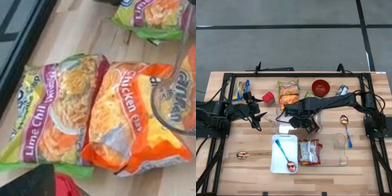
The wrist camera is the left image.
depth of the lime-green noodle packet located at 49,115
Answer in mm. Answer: 344 millimeters.
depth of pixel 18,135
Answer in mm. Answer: 355 millimeters.
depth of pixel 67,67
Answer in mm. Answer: 375 millimeters.
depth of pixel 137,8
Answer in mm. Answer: 379 millimeters.
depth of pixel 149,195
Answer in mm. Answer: 292 millimeters.
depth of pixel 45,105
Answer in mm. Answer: 350 millimeters.
